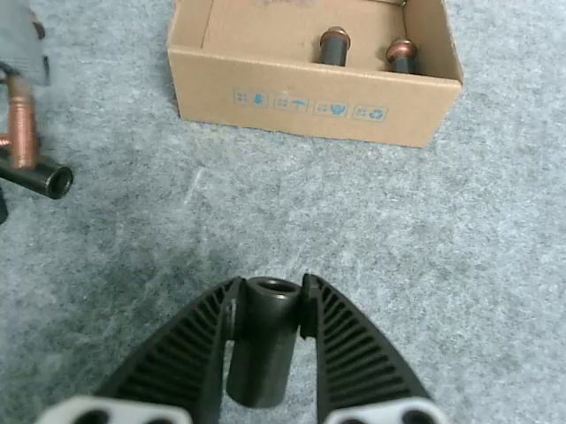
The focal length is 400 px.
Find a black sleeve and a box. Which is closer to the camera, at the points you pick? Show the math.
Black sleeve: at (263, 349), depth ~ 12.1 cm
Box: at (310, 109), depth ~ 22.6 cm
Compare the depths: 12.1 < 22.6
Answer: black sleeve
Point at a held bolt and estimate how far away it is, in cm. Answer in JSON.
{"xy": [20, 124], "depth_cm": 16.9}
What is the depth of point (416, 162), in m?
0.245
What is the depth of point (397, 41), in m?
0.277
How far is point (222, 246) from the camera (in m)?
0.202
